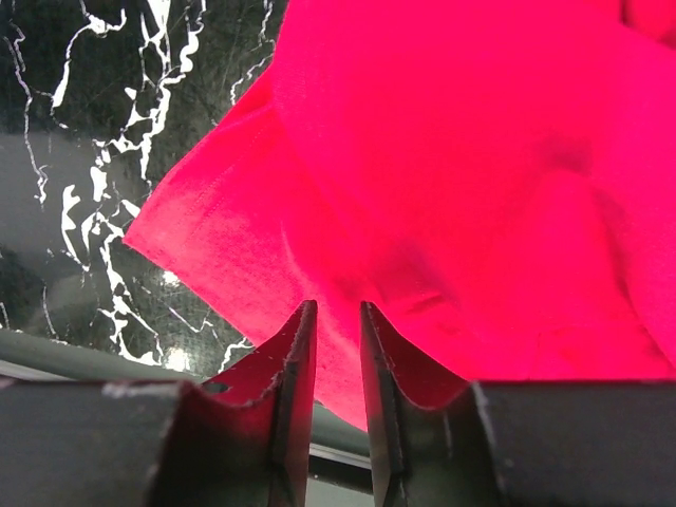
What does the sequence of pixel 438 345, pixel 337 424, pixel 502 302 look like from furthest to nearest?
pixel 337 424
pixel 438 345
pixel 502 302

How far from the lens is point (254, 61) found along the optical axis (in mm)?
144

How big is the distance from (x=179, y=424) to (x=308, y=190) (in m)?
0.115

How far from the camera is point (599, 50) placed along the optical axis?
0.345 ft

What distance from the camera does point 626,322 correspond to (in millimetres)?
135

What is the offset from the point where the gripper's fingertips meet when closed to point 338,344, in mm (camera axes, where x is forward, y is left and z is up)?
(17, 0, -15)

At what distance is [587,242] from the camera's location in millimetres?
127

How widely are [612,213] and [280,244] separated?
0.110 m

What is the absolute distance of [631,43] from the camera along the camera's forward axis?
4.13 inches

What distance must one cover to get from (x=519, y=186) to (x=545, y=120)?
19 mm

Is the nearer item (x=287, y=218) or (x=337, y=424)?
(x=287, y=218)

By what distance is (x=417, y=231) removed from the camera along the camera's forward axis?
0.423 ft

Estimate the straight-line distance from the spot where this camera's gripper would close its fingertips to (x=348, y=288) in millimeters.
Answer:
10

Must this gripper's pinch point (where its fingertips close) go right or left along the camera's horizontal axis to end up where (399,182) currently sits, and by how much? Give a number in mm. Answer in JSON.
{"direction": "right", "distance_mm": 19}

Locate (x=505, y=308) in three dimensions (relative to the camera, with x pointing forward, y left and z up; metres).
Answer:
(0.138, -0.055, -0.017)

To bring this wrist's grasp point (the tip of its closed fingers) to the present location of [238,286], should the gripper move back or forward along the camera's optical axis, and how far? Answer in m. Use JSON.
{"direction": "forward", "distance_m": 0.024}

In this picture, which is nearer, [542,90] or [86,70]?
[542,90]

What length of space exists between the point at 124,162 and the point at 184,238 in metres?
0.040

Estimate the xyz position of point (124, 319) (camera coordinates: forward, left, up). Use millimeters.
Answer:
(197, 105, -29)

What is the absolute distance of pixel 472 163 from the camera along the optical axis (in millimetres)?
117

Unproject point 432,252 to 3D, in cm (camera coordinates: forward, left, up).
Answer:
(13.2, -2.9, 0.2)

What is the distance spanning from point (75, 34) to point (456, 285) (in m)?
0.169

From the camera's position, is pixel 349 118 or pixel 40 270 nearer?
pixel 349 118

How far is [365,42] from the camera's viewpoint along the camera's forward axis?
0.108 metres

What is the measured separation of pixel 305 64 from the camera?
112mm

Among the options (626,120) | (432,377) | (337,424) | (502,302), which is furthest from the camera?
(337,424)

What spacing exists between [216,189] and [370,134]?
0.232 feet
